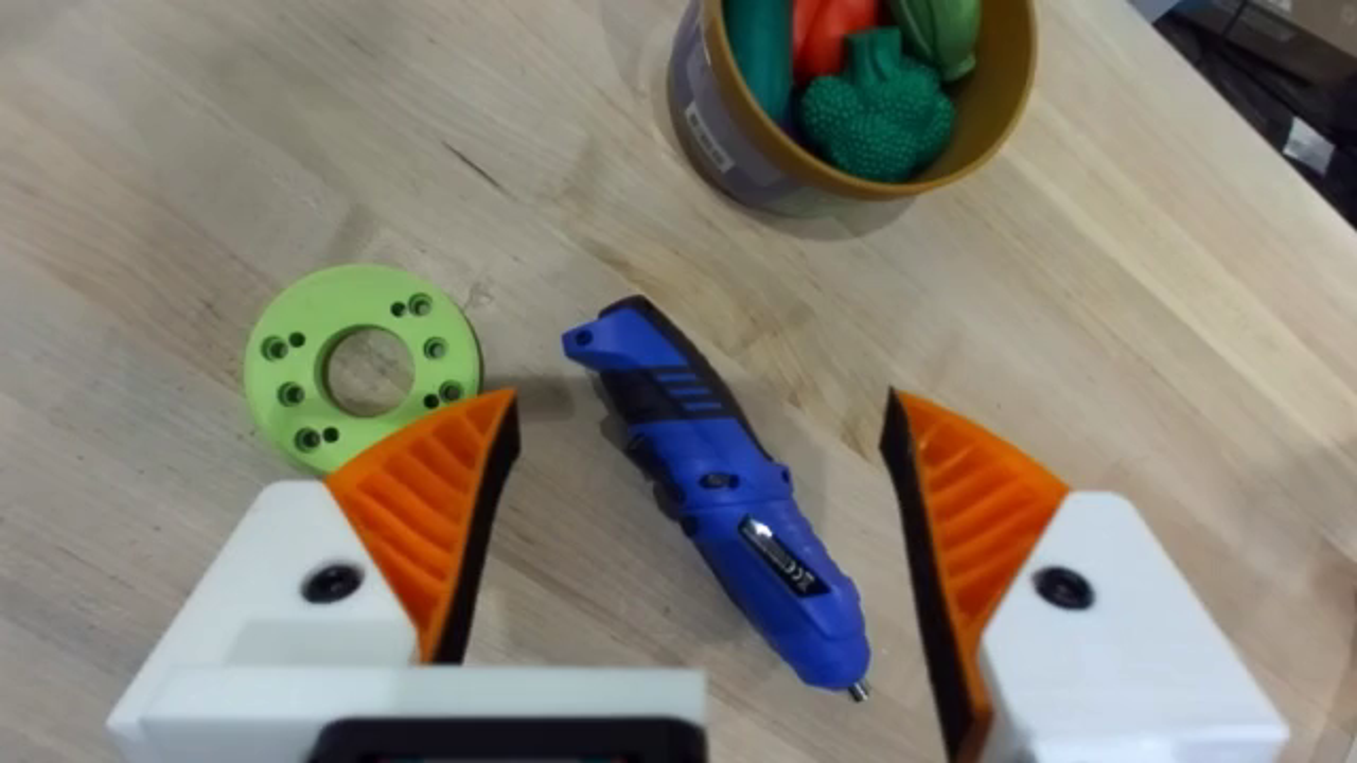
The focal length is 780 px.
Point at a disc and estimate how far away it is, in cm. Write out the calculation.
Pixel: (363, 365)
Opposite edges: (251, 409), (452, 303)
Apparent span = √((452 - 251)² + (409 - 303)²) = 227 px
Real span ≈ 8.5 cm
Depth = focal length × real span / apparent span = 780 × 8.5 / 227 = 29.2 cm
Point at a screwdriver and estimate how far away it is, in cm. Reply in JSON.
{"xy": [724, 499], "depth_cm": 31.2}
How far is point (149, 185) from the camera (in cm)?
30.6
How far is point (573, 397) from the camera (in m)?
0.345
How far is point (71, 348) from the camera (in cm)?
29.7
